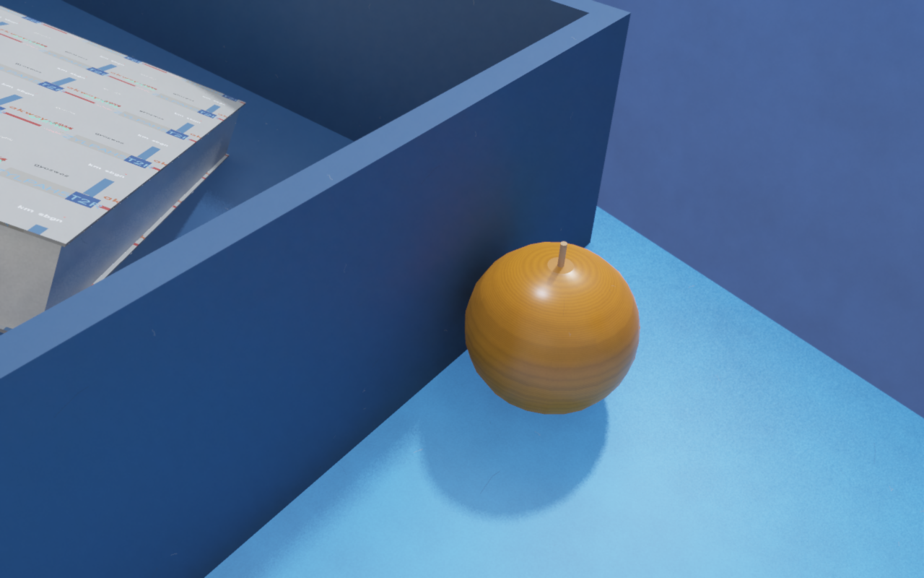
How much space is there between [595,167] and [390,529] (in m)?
0.190

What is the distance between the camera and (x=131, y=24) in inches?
22.54

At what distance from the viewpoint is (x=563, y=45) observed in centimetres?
31.7

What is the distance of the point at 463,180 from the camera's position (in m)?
0.295

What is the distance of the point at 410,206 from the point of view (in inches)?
10.85

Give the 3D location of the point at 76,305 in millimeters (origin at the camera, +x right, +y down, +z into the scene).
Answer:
(-91, 4, 196)

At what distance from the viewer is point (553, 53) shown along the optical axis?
31.2cm

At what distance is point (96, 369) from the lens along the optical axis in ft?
0.650

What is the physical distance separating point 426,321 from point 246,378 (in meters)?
0.091

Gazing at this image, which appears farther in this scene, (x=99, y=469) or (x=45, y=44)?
(x=45, y=44)

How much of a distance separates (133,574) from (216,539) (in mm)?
32

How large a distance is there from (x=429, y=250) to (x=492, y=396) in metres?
0.076

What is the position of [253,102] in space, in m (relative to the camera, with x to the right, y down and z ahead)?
(-0.129, -0.115, 0.512)

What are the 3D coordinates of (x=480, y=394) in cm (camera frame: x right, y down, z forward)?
(0.8, 4.3, 34.0)

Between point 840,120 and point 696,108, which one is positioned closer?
point 840,120

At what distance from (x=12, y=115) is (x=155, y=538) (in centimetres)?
15.9

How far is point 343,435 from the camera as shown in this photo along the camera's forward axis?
0.307 m

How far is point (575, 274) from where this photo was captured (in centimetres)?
30.3

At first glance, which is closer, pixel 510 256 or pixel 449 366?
pixel 510 256

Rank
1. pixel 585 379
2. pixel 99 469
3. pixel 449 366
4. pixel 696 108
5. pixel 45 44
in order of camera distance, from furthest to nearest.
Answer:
1. pixel 696 108
2. pixel 45 44
3. pixel 449 366
4. pixel 585 379
5. pixel 99 469

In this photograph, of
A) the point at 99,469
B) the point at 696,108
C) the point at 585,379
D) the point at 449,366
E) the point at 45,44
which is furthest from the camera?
the point at 696,108

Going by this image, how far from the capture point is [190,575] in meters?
0.267

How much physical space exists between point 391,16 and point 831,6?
431 mm
